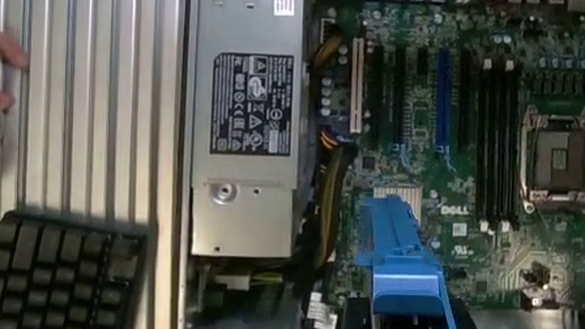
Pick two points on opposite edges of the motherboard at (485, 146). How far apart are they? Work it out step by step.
True size ≈ 28.7 cm
Edge pixels: (485, 4), (485, 307)
Size in the image = 307 - 4 = 303 px
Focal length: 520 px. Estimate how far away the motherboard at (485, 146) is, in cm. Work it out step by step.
Distance from the camera = focal length · true size / size in the image = 520 · 28.7 / 303 = 49.3 cm
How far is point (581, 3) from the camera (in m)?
0.468
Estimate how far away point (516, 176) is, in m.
0.487
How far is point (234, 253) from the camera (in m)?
0.325
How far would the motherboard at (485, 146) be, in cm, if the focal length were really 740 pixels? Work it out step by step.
Distance from the camera = focal length · true size / size in the image = 740 · 28.7 / 303 = 70.1 cm
